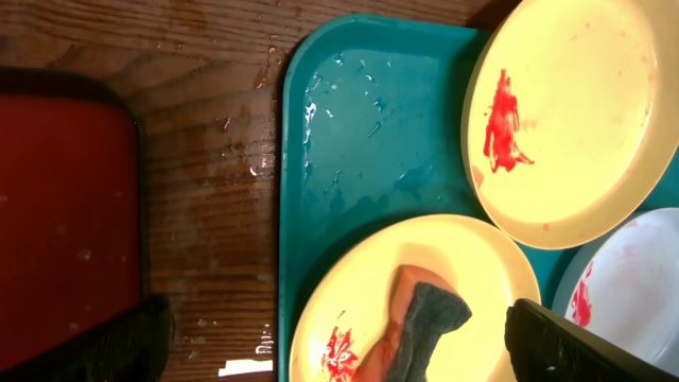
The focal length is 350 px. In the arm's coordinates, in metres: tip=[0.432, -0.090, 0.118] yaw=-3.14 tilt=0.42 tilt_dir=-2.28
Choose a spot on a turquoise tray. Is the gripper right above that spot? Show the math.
Turquoise tray: at (380, 69)
Where the gripper would land: (285, 224)
Gap right in the image ~ 0.061 m
Gap up in the image ~ 0.093 m
Image right, in the arm's axes = (cos(yaw), sin(yaw)) = (cos(-3.14), sin(-3.14)) = (-1.000, -0.002)
Image up, in the arm's axes = (-sin(yaw), cos(yaw)) = (0.002, -1.000)
Move = gap right * image right + gap up * image up = 0.061 * (-1.000, -0.002) + 0.093 * (0.002, -1.000) = (-0.061, -0.093) m
Target = tip + move = (0.432, -0.090) + (-0.061, -0.093) = (0.371, -0.183) m
Length of the move = sqrt((-0.061)**2 + (-0.093)**2) = 0.111 m
Lined up (within 0.02 m)? 0.111 >= 0.02, so no
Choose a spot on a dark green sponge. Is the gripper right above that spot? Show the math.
Dark green sponge: at (439, 313)
Where the gripper would land: (285, 224)
Gap right in the image ~ 0.094 m
Gap up in the image ~ -0.058 m
Image right, in the arm's axes = (cos(yaw), sin(yaw)) = (cos(-3.14), sin(-3.14)) = (-1.000, -0.002)
Image up, in the arm's axes = (-sin(yaw), cos(yaw)) = (0.002, -1.000)
Move = gap right * image right + gap up * image up = 0.094 * (-1.000, -0.002) + (-0.058) * (0.002, -1.000) = (-0.094, 0.058) m
Target = tip + move = (0.432, -0.090) + (-0.094, 0.058) = (0.338, -0.032) m
Length of the move = sqrt((-0.094)**2 + 0.058**2) = 0.110 m
Lined up (within 0.02 m)? 0.110 >= 0.02, so no
